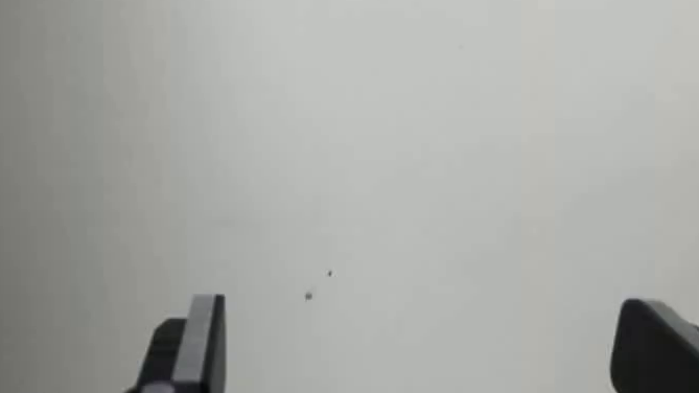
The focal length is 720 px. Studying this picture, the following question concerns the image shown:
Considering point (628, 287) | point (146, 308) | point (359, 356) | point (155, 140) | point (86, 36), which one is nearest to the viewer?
point (86, 36)

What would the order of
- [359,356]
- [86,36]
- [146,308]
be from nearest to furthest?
[86,36]
[146,308]
[359,356]

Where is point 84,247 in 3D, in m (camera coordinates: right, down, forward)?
(-0.143, 0.027, 0.372)

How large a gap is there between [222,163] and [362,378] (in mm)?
174

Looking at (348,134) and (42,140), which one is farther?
(348,134)

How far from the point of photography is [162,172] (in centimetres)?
37.5

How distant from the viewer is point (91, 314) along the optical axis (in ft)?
1.26

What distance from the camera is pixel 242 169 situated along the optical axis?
0.39 m

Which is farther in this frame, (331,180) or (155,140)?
(331,180)

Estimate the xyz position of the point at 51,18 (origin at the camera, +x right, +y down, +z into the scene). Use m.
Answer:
(-0.143, -0.085, 0.334)

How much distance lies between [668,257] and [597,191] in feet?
0.28

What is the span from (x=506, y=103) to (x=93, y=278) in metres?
0.26

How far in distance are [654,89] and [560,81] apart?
0.223 ft

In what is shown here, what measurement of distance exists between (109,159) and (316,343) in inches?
6.74

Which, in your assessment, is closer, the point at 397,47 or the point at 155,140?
the point at 155,140

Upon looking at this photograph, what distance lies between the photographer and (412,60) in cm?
40.6

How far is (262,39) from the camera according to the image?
373mm

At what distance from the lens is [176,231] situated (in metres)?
0.39

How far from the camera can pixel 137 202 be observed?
375 mm

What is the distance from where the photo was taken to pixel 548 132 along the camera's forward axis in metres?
0.45

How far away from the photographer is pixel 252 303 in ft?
1.37

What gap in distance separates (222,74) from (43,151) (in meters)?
0.10

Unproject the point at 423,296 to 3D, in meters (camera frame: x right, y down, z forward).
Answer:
(0.046, 0.064, 0.458)
